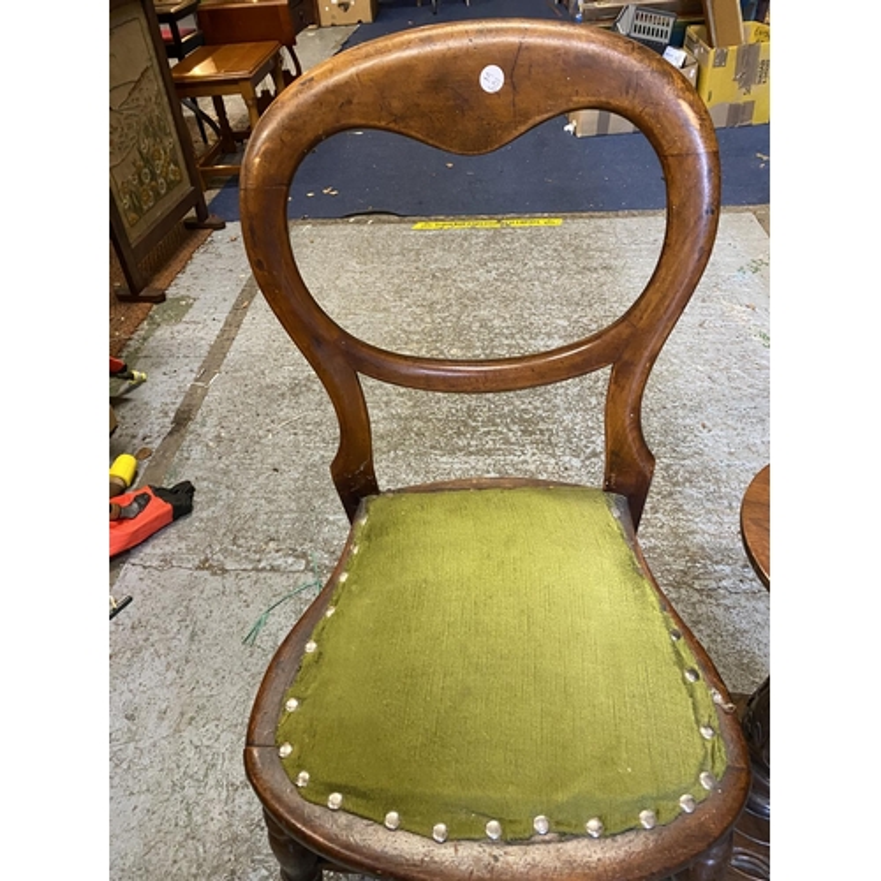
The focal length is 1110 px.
### The cardboard box at (x=619, y=122) — depth, in centimeters? Tell me briefly.
270 centimeters or so.

